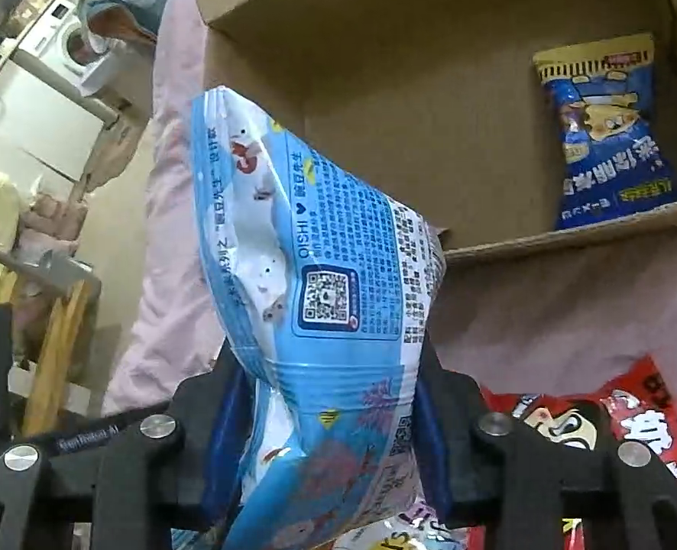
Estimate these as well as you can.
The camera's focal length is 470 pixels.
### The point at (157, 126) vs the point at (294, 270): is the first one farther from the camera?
Yep.

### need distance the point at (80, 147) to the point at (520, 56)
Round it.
About 277 cm.

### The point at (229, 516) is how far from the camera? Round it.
About 8 cm.

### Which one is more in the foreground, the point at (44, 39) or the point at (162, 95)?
The point at (162, 95).

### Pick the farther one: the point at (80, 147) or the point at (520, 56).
The point at (80, 147).

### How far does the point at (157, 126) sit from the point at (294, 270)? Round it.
About 51 cm.

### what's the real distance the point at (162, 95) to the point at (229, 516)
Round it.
About 55 cm.

